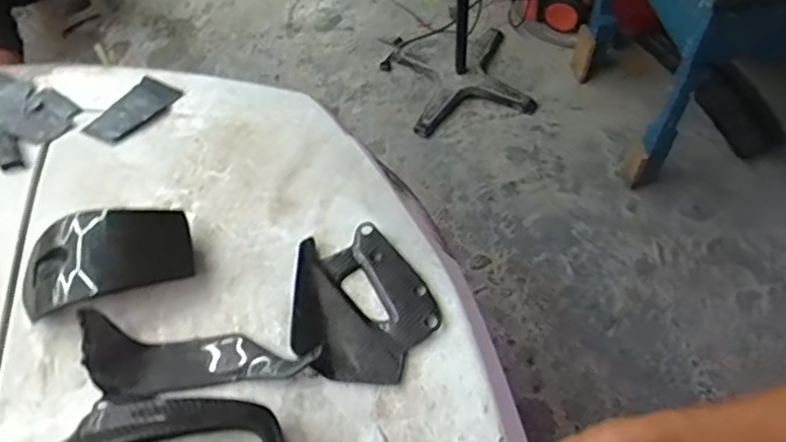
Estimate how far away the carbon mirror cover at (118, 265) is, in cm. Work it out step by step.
Edge pixels: (22, 281), (190, 232)
Actual size ≈ 19.4 cm
Apparent size = √((190 − 22)² + (281 − 232)²) = 175 px
Focal length ≈ 610 px
Depth = focal length × actual size / apparent size = 610 × 19.4 / 175 = 67.6 cm
